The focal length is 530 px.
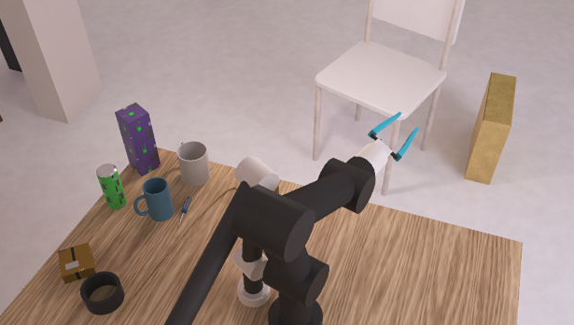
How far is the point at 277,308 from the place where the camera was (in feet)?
4.00

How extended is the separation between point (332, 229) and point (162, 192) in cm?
46.1

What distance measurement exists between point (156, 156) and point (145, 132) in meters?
0.10

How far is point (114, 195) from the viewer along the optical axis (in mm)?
1448

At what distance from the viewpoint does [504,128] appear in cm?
221.4

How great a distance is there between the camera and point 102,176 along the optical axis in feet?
4.59

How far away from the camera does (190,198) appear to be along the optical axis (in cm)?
150.4

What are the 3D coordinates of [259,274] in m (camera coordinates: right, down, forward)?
(-0.062, 0.249, 1.182)

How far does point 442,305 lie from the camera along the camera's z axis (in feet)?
4.14

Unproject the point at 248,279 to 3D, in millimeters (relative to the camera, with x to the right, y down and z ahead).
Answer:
(-87, 267, 1208)

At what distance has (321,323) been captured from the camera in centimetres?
119.3

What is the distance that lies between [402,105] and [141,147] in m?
1.07

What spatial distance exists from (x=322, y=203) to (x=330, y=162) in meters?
0.23

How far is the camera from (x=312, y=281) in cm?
103.5

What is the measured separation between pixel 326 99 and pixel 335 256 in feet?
5.44

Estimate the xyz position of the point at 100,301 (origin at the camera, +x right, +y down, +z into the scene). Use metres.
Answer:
(-0.429, 0.319, 1.219)

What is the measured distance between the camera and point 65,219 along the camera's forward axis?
90.11 inches
